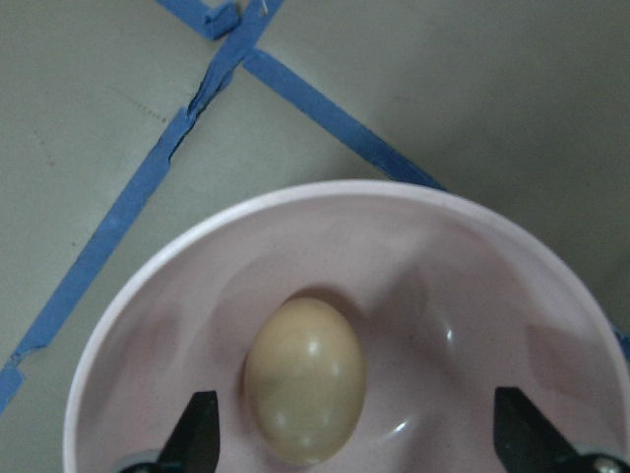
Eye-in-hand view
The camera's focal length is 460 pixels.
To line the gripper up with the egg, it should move 16 mm left and 16 mm up.
